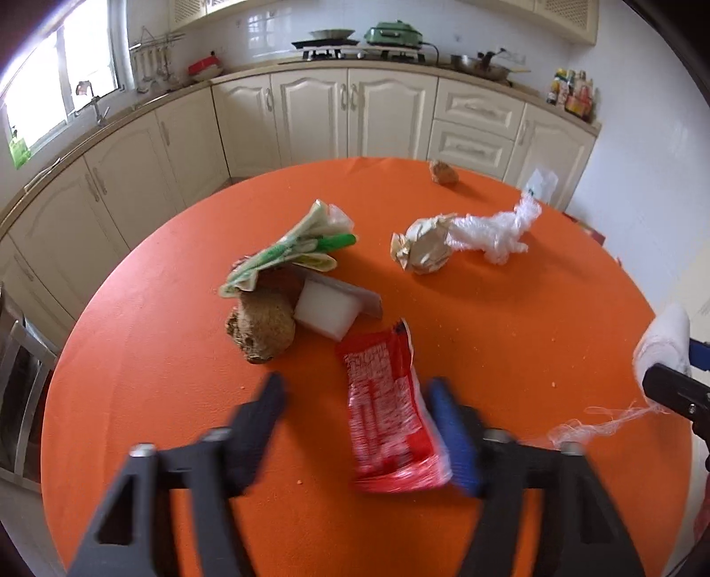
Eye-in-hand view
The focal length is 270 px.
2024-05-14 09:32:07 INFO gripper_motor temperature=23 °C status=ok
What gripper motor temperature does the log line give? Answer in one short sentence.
The gripper motor temperature is 23 °C.
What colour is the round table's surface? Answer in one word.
Orange
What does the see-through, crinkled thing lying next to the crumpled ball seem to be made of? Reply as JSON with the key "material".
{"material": "plastic"}
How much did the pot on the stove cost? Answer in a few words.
Can't tell from the photo.
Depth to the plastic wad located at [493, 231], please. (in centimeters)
16.8
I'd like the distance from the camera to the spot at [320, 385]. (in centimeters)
13.2
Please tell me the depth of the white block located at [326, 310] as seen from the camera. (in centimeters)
13.4
